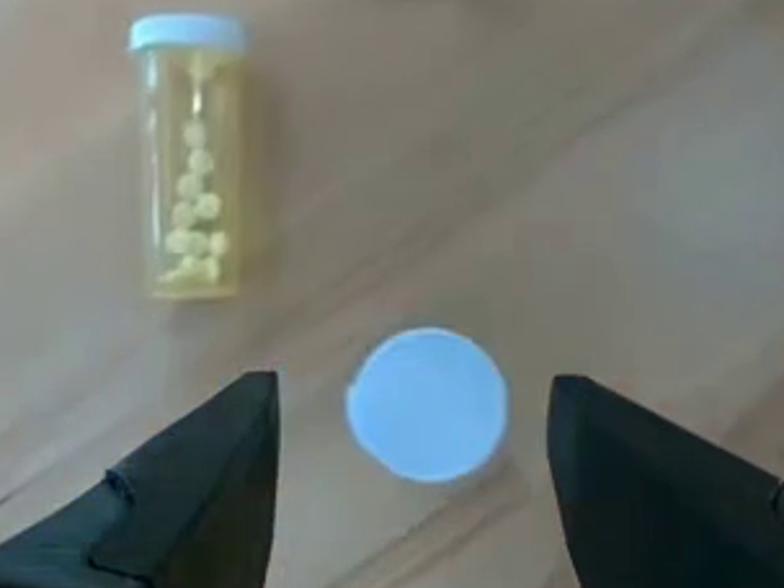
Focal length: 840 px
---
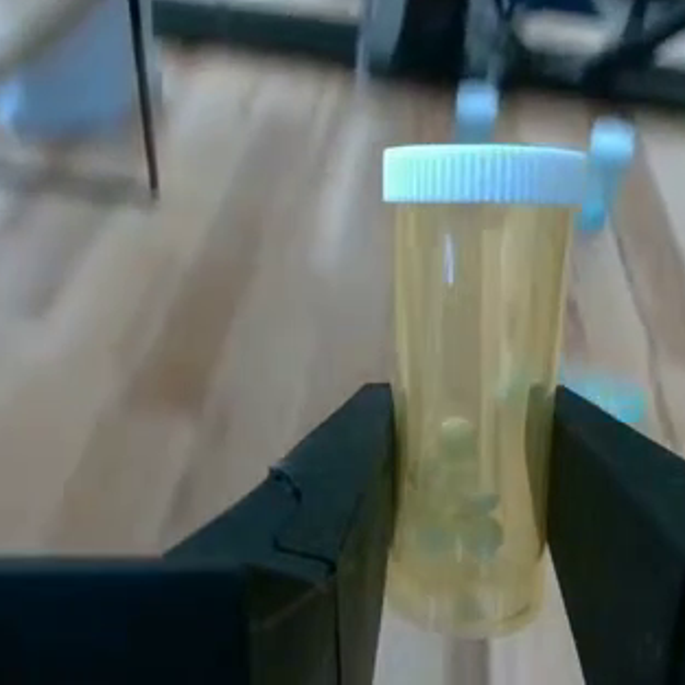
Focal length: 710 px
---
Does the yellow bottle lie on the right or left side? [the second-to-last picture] left
